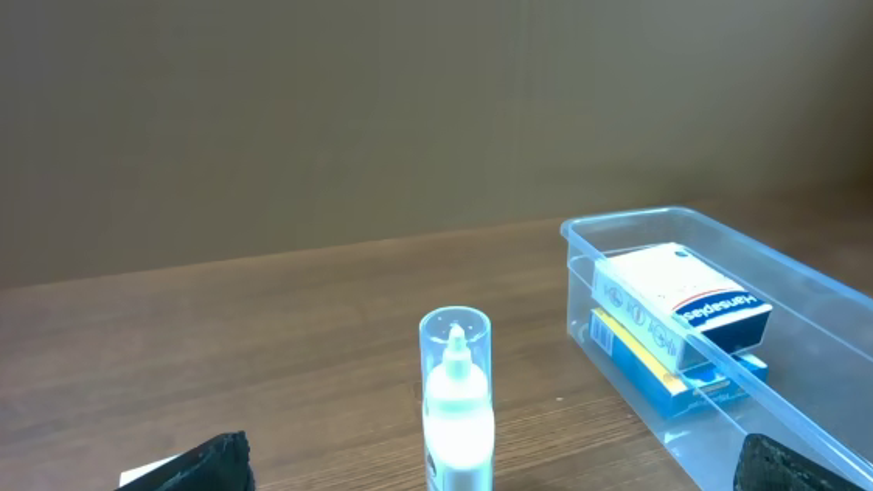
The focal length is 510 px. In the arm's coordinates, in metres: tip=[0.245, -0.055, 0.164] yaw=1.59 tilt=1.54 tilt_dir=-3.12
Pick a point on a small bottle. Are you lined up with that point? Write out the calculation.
Small bottle: at (449, 395)
Where the gripper would land if lowered vertically: below the picture
Gap right in the picture ≈ -0.016 m
Gap up in the picture ≈ 0.068 m
Picture right, in the arm's axes = (cos(yaw), sin(yaw)) = (cos(1.59), sin(1.59)) = (-0.019, 1.000)
Picture up, in the arm's axes = (-sin(yaw), cos(yaw)) = (-1.000, -0.019)
Move = gap right * picture right + gap up * picture up = -0.016 * (-0.019, 1.000) + 0.068 * (-1.000, -0.019) = (-0.068, -0.017) m
Target = tip + move = (0.245, -0.055) + (-0.068, -0.017) = (0.177, -0.072) m
Length of the move = sqrt((-0.068)^2 + (-0.017)^2) = 0.070 m
Lined up (within 0.02 m)? 0.070 >= 0.02, so no
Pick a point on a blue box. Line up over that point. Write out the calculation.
Blue box: at (673, 396)
Where the gripper would land if lowered vertically: below the picture
Gap right in the picture ≈ 0.109 m
Gap up in the picture ≈ 0.171 m
Picture right, in the arm's axes = (cos(yaw), sin(yaw)) = (cos(1.59), sin(1.59)) = (-0.019, 1.000)
Picture up, in the arm's axes = (-sin(yaw), cos(yaw)) = (-1.000, -0.019)
Move = gap right * picture right + gap up * picture up = 0.109 * (-0.019, 1.000) + 0.171 * (-1.000, -0.019) = (-0.173, 0.106) m
Target = tip + move = (0.245, -0.055) + (-0.173, 0.106) = (0.072, 0.051) m
Length of the move = sqrt((-0.173)^2 + 0.106^2) = 0.203 m
Lined up before the move (within 0.02 m)? 0.203 >= 0.02, so no
